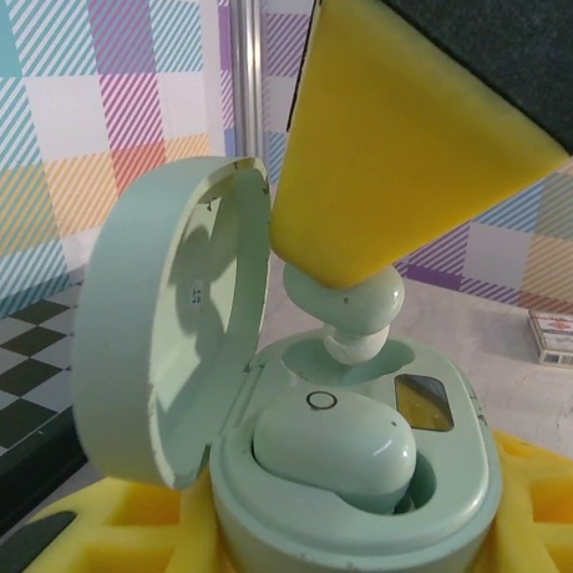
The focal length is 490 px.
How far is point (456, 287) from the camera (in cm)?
75.8
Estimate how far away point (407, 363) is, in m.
0.094
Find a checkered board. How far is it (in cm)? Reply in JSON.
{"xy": [15, 360], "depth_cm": 41.2}
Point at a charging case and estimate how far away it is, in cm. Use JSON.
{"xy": [173, 380], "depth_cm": 7.2}
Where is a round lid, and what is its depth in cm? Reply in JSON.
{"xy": [153, 343], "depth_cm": 4.6}
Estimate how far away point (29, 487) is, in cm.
32.7
